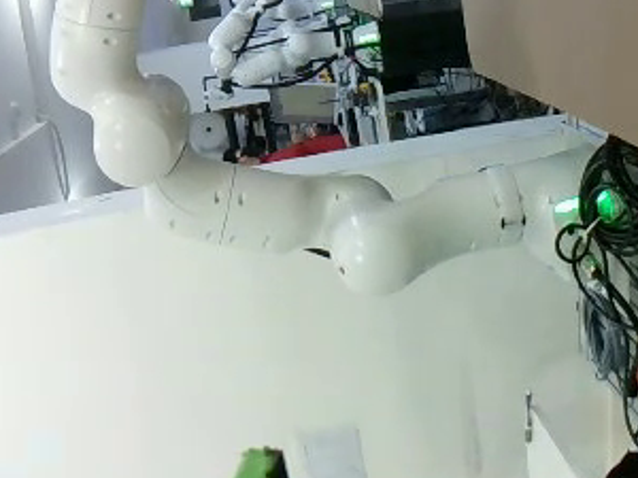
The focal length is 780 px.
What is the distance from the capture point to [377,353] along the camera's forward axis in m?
1.53

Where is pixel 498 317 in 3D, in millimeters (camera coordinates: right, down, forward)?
(355, 159, 1508)

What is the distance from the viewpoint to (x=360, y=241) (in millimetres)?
966

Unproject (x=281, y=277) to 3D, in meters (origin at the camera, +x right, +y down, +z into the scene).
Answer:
(-0.075, 0.075, 1.518)

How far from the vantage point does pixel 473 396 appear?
1.53 m

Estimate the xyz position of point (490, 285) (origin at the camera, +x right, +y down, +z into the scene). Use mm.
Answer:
(336, 94, 1501)

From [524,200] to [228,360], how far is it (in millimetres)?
763

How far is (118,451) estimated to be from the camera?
5.239 ft

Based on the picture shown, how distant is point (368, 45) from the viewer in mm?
2675

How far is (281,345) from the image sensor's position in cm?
153.7

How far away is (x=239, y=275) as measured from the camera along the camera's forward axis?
152.1 cm

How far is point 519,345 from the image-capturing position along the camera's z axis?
1514 millimetres

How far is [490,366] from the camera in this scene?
4.998ft

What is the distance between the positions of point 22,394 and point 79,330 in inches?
8.44

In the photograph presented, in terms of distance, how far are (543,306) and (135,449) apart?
0.91 metres
